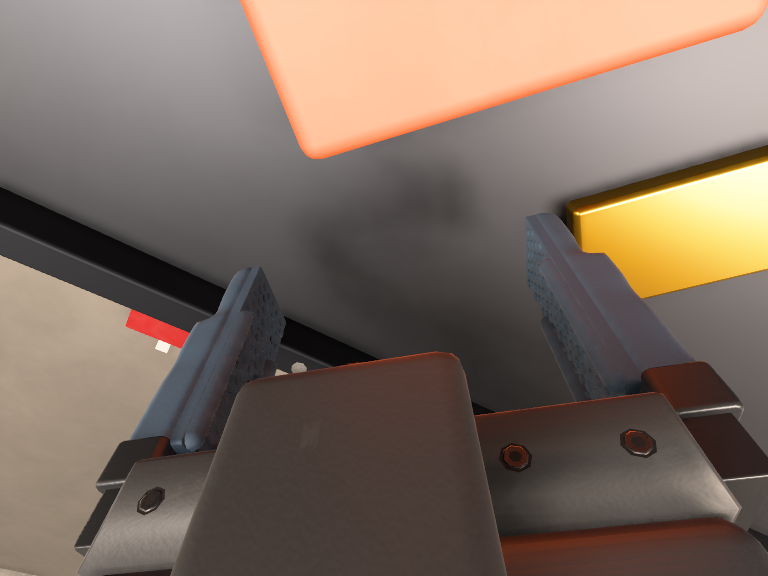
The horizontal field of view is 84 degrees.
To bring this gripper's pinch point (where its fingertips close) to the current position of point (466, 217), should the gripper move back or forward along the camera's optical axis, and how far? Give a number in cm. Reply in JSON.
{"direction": "forward", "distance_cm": 3.5}

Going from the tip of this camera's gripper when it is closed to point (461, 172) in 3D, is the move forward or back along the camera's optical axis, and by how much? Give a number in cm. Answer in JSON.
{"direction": "forward", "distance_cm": 2.3}

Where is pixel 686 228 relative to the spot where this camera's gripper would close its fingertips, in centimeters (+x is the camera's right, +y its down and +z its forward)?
(12.7, -2.0, 2.5)

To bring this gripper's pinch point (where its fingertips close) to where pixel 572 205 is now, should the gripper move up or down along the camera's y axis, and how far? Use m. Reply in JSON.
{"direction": "up", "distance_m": 0.030}

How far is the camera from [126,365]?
56.87 inches

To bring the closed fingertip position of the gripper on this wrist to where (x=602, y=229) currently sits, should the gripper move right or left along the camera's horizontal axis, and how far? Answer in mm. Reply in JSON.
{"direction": "right", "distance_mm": 90}

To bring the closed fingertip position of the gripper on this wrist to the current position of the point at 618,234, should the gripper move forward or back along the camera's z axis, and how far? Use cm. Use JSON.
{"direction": "forward", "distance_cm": 2.7}

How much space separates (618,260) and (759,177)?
59 millimetres

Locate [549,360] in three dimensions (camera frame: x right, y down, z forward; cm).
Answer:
(9.6, 4.2, 24.6)

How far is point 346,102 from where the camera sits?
0.118 meters

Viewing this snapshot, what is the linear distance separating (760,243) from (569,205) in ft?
0.286

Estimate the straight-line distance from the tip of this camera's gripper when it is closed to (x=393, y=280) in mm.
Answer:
56

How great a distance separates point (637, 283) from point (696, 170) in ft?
0.176

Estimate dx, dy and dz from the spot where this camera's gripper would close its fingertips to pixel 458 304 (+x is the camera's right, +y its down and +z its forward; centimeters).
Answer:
(3.5, 1.4, 6.4)

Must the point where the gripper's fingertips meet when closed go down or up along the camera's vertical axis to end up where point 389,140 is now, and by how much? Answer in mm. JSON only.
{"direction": "up", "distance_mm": 55}

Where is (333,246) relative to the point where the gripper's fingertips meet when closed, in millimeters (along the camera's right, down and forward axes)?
(-28, -14, 44)

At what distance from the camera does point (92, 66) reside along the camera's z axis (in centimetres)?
15.8

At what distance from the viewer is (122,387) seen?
1.508 m

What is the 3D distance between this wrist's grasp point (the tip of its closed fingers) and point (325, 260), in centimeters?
5.9

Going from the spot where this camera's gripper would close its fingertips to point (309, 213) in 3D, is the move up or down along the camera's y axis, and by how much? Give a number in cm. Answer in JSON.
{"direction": "up", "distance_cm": 2.8}
